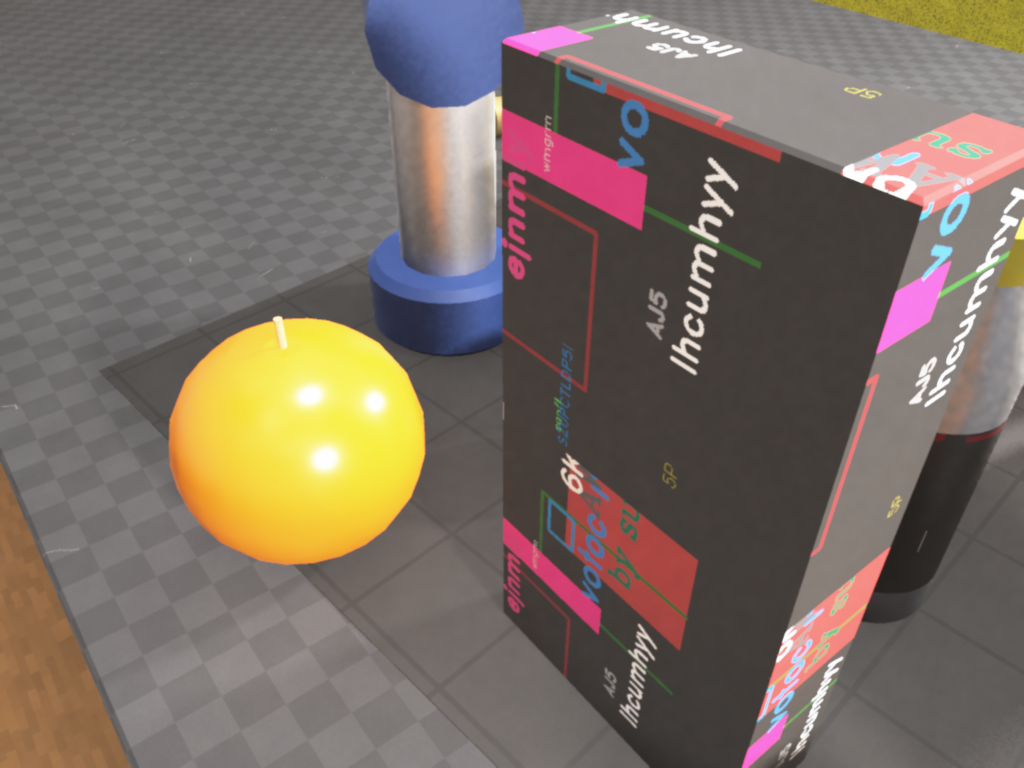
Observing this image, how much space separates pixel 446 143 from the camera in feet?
1.125

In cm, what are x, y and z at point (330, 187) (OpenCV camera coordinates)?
(-11.3, -12.2, 53.4)

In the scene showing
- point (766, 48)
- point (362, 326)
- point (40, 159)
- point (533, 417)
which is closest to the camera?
point (533, 417)

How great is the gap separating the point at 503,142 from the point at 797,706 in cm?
14.7

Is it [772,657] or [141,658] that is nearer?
[772,657]

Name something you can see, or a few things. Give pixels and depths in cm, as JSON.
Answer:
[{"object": "box", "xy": [724, 364], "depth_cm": 15.4}]

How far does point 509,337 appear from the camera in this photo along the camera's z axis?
0.690 ft

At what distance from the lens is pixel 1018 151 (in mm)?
126

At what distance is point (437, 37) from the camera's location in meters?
0.309

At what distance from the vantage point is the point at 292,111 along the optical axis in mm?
636

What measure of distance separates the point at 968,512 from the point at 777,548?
0.640 ft

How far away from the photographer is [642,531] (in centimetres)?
19.6

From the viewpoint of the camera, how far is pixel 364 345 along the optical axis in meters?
0.278

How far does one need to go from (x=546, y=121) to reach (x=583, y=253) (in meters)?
0.027

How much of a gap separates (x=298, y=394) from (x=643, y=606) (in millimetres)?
117

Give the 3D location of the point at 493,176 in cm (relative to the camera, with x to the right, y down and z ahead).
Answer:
(-0.8, -8.9, 36.8)

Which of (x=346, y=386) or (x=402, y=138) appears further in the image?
(x=402, y=138)

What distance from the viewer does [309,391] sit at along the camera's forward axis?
0.255 m
